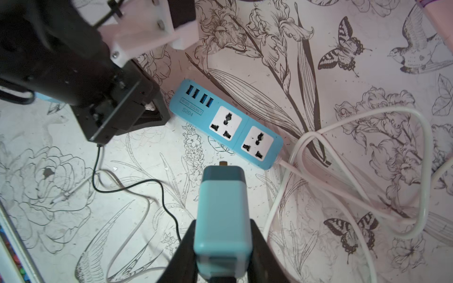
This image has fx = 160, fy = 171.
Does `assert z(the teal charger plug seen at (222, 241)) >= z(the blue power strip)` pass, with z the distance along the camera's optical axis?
no
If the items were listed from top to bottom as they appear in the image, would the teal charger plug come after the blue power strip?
yes
